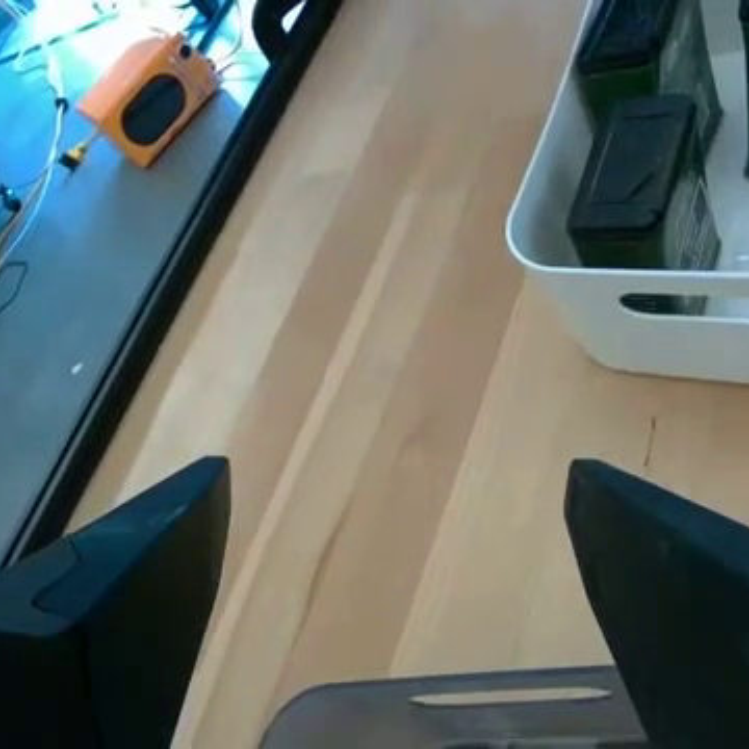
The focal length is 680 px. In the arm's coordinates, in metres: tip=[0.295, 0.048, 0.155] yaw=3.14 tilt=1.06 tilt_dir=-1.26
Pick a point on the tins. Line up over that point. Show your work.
Tins: pixel (641, 175)
Where the gripper would land: (604, 691)
Offset right in the image ≈ 0.061 m
Offset up in the image ≈ 0.133 m
Image right, in the arm's axes = (cos(yaw), sin(yaw)) = (cos(3.14), sin(3.14)) = (-1.000, 0.002)
Image up, in the arm's axes = (-sin(yaw), cos(yaw)) = (-0.002, -1.000)
Move = offset right · image right + offset up · image up = 0.061 · (-1.000, 0.002) + 0.133 · (-0.002, -1.000) = (-0.061, -0.133) m
Goal = tip + move = (0.295, 0.048) + (-0.061, -0.133) = (0.234, -0.085) m
Length of the move = √((-0.061)² + (-0.133)²) = 0.146 m
Lined up to begin with (within 0.02 m)? 0.146 ≥ 0.02, so no
